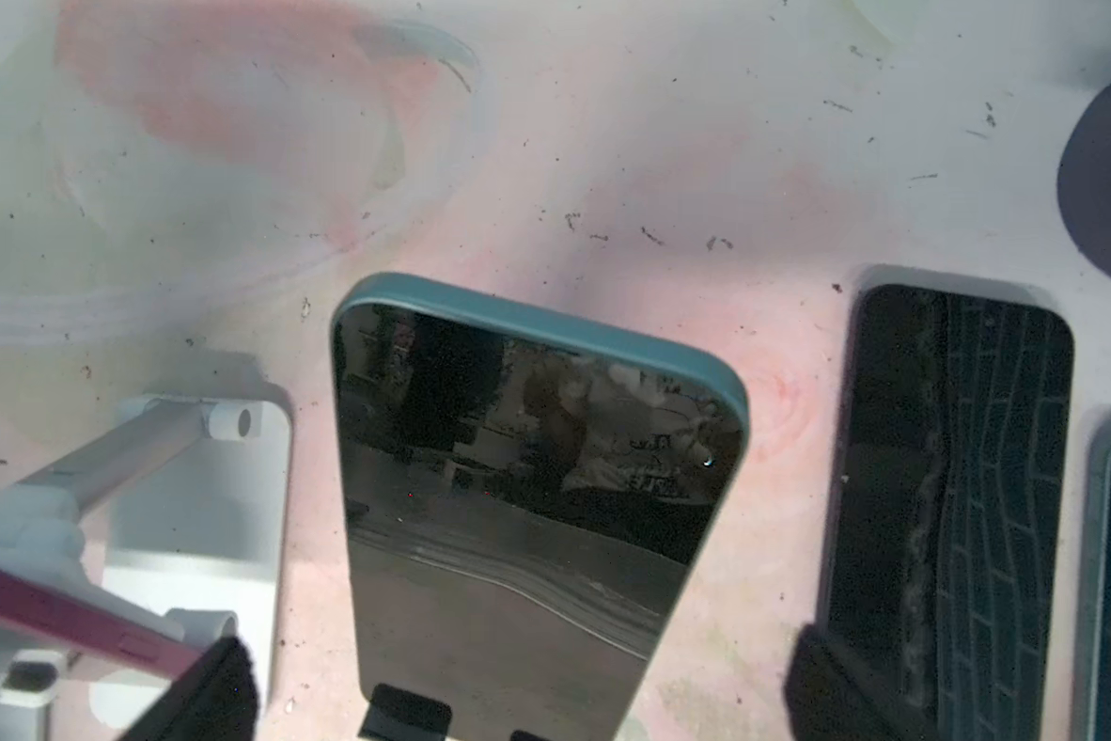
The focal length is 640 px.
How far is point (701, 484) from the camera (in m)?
0.11
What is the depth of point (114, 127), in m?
0.27
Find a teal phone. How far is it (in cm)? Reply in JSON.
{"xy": [543, 441], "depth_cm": 11.0}
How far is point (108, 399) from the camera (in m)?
0.25
